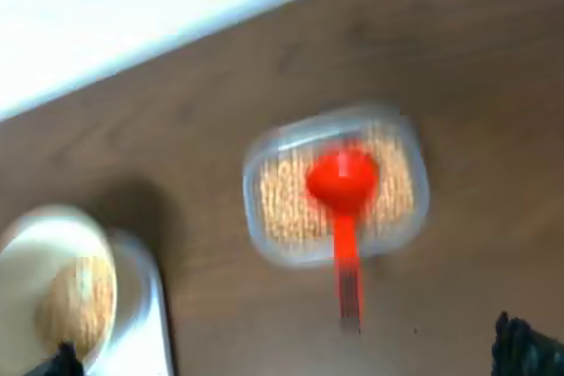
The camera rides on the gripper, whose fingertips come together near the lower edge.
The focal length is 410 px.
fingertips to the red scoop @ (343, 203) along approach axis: 27.5 centimetres
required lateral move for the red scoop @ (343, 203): right
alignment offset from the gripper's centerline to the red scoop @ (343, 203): right by 6.1 centimetres; down by 7.1 centimetres
